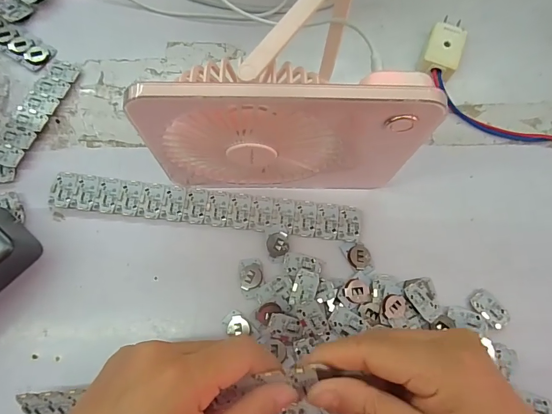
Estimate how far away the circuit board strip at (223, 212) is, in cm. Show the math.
Edges: (50, 188), (360, 226)
True size ≈ 25.5 cm
Apparent size = √((360 - 50)² + (226 - 188)²) = 312 px
Focal length ≈ 370 px
Distance = focal length · true size / apparent size = 370 · 25.5 / 312 = 30.2 cm
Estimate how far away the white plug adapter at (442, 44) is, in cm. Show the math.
Edges: (447, 15), (425, 72)
True size ≈ 5.8 cm
Apparent size = √((447 - 425)² + (72 - 15)²) = 61 px
Distance = focal length · true size / apparent size = 370 · 5.8 / 61 = 35.2 cm
